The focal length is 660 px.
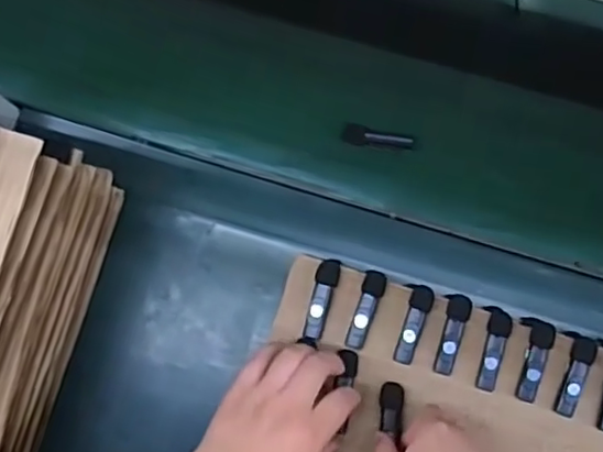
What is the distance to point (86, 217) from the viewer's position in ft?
1.759

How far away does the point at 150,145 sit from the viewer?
0.622m

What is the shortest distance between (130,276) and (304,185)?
17.8 centimetres

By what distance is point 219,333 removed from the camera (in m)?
0.596

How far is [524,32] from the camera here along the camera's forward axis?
0.669 m

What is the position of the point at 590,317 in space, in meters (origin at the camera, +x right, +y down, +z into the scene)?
(0.264, 0.084, 0.594)

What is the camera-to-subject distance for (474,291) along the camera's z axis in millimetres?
588

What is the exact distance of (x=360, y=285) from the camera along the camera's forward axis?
22.18 inches

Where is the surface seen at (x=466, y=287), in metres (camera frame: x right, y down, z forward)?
(0.148, 0.055, 0.590)

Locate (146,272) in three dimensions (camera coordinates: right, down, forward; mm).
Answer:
(-137, 41, 608)

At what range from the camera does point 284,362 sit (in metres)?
0.493

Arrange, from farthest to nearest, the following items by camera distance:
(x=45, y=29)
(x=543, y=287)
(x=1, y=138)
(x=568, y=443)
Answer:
(x=45, y=29), (x=543, y=287), (x=568, y=443), (x=1, y=138)

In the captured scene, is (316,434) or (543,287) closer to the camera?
(316,434)

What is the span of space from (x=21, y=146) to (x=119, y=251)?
0.626 feet

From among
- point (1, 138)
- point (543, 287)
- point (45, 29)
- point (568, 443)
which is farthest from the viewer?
point (45, 29)

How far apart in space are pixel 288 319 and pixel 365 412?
98 millimetres

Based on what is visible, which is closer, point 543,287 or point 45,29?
point 543,287

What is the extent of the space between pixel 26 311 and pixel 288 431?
0.205 metres

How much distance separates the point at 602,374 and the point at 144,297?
39.4 centimetres

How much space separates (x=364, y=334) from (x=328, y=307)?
0.038 meters

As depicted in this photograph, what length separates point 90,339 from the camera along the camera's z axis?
603mm

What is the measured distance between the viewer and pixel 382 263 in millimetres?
607

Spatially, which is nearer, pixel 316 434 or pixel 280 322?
pixel 316 434
